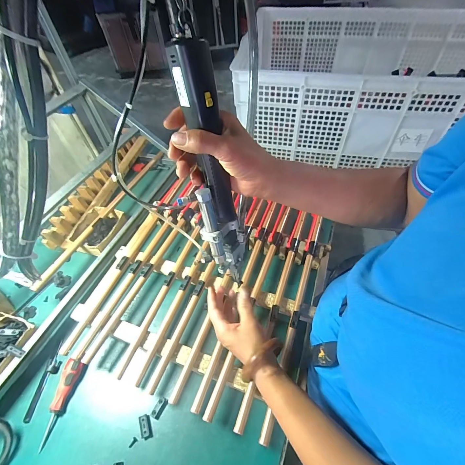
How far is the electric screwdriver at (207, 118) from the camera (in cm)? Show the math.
Edges: (185, 36), (233, 276)
Real size across the view ≈ 30.6 cm
Apparent size = √((233 - 185)² + (276 - 36)²) = 245 px
Focal length ≈ 260 px
Distance = focal length × real size / apparent size = 260 × 30.6 / 245 = 32.5 cm
